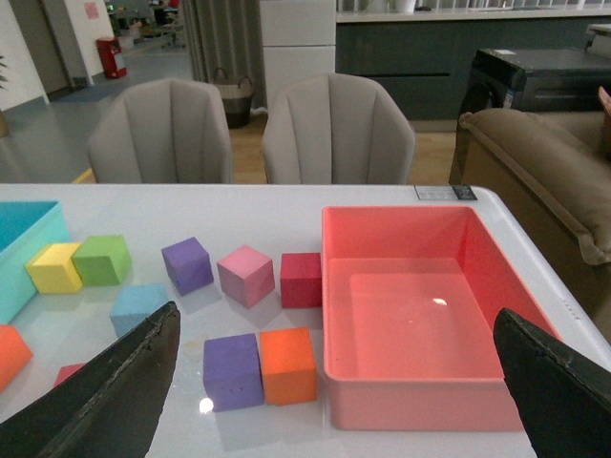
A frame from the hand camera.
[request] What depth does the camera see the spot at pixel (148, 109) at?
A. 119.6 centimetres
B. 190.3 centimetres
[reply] A
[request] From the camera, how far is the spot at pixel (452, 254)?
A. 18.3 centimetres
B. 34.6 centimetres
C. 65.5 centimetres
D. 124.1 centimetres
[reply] C
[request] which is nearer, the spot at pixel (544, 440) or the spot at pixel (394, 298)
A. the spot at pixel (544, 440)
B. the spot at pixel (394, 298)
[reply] A
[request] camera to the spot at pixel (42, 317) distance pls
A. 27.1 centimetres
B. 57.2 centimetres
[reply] B
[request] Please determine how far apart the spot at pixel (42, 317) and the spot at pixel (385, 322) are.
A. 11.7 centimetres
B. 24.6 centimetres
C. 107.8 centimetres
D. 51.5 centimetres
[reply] D
